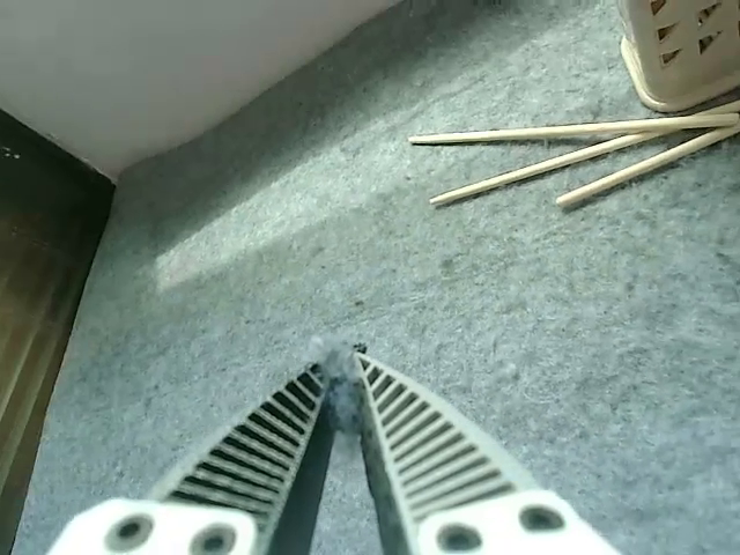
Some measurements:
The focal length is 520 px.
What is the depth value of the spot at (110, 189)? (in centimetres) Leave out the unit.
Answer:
64.4
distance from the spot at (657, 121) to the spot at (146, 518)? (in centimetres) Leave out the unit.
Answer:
27.5
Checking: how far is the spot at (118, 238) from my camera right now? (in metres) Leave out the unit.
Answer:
0.582
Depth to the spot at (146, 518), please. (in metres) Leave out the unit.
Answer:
0.074
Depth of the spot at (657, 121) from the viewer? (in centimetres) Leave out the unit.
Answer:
25.8
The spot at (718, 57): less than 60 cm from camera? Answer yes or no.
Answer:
yes
